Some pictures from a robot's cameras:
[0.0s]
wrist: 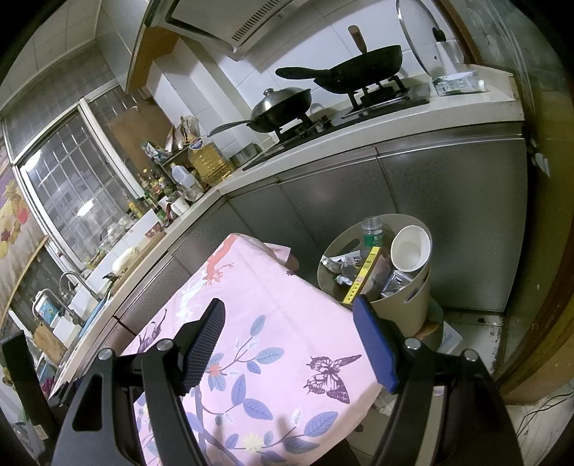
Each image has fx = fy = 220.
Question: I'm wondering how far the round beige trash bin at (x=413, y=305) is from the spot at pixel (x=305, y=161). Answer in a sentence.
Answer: The straight-line distance between the spot at pixel (x=305, y=161) and the round beige trash bin at (x=413, y=305) is 45.3 cm.

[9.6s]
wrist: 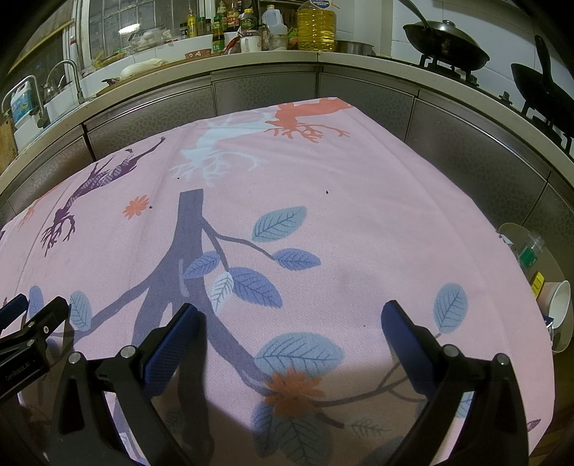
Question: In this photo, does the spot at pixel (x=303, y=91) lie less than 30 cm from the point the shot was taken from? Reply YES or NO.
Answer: NO.

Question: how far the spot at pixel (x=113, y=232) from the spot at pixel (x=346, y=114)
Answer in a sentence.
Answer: The real-world distance between the spot at pixel (x=113, y=232) and the spot at pixel (x=346, y=114) is approximately 33.8 cm.

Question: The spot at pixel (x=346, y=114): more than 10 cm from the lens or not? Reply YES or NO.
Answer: YES.

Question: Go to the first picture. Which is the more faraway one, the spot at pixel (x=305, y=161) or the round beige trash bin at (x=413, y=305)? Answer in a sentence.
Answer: Given the spot at pixel (x=305, y=161) and the round beige trash bin at (x=413, y=305), the farther one from the lens is the spot at pixel (x=305, y=161).

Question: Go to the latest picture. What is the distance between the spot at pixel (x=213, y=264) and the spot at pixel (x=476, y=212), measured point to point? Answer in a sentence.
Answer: The spot at pixel (x=476, y=212) lies at a distance from the spot at pixel (x=213, y=264) of about 22.8 cm.

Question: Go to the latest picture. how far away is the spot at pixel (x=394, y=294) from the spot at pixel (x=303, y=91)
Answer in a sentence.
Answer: Going straight from the spot at pixel (x=303, y=91) to the spot at pixel (x=394, y=294) covers 74.2 cm.

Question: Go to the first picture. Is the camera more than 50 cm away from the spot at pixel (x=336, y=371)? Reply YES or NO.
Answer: NO.

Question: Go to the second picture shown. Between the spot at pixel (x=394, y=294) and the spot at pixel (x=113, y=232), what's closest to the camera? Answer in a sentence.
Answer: Between the spot at pixel (x=394, y=294) and the spot at pixel (x=113, y=232), the one closer to the camera is the spot at pixel (x=394, y=294).

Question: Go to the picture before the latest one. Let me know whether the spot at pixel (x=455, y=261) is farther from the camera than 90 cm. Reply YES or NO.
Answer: NO.

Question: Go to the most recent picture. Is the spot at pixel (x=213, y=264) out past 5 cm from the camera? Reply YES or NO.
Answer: YES.

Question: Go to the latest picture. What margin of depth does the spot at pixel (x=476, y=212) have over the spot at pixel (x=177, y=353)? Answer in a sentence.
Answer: With the spot at pixel (x=177, y=353) set to zero depth, the spot at pixel (x=476, y=212) sits at 7.0 cm.

